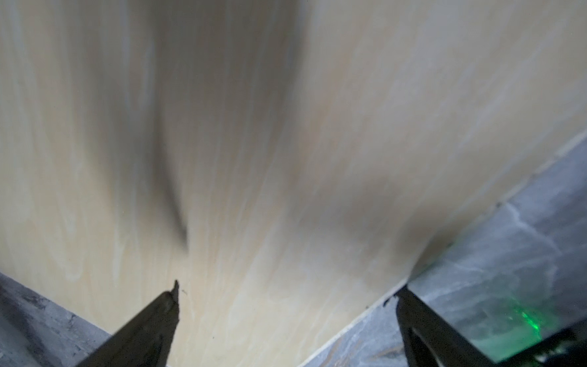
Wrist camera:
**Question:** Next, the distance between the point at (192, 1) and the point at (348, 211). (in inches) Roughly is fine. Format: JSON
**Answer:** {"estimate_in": 3}

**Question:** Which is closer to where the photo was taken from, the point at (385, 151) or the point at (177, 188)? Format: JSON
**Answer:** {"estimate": "point at (385, 151)"}

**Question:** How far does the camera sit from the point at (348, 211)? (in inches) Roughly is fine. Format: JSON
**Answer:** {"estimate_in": 4}

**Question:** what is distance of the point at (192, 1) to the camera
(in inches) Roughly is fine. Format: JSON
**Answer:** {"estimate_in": 3}

